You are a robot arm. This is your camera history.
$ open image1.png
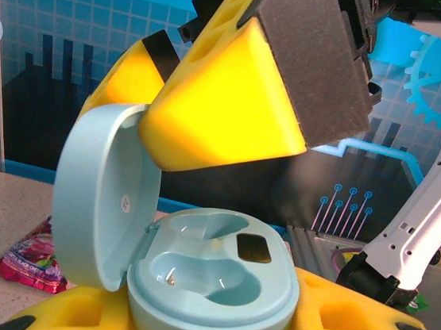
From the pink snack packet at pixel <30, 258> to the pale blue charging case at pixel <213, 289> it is 18 inches.
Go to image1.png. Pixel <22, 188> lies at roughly 25 inches from the camera.
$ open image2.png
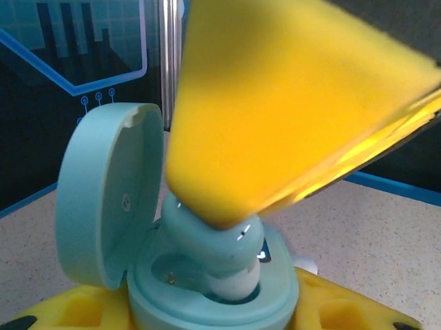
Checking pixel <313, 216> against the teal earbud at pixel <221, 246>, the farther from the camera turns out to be pixel <313, 216>.
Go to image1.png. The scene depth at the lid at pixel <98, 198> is 2 inches.
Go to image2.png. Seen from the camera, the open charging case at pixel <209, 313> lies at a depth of 2 inches.
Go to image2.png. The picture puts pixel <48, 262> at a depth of 16 inches.
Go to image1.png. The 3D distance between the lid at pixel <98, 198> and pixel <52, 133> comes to 30 inches.
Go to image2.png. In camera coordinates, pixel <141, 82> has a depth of 29 inches.
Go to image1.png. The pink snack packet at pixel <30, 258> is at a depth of 16 inches.
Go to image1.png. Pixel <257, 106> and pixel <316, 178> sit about 26 inches from each other.
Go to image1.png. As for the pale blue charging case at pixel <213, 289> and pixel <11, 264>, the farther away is pixel <11, 264>.
